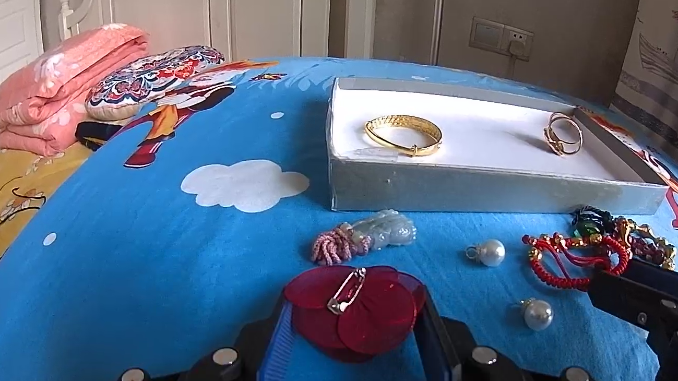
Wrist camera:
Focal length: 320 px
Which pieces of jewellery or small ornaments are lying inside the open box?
a gold bangle, a gold-coloured ring-shaped piece
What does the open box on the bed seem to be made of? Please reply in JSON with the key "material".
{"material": "cardboard"}
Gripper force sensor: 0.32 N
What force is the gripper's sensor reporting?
The gripper's force sensor reads 0.32 N.
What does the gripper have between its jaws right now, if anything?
It is holding a dark red, petal-shaped piece with a safety pin on it.
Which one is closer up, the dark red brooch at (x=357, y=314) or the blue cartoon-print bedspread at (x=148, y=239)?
the dark red brooch
